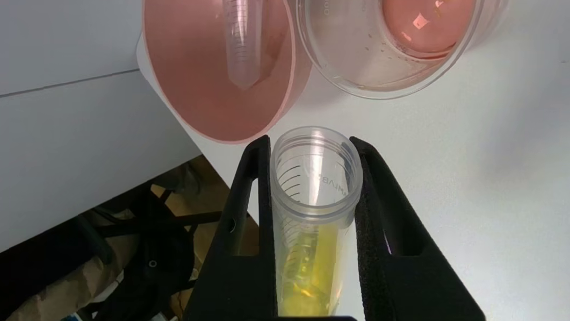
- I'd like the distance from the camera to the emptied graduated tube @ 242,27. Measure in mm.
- About 276 mm
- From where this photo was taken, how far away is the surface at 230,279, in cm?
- About 7.5 cm
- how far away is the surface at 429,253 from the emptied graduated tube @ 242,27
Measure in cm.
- About 24.4 cm
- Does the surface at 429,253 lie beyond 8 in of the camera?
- No
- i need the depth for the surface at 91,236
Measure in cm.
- About 92.3 cm
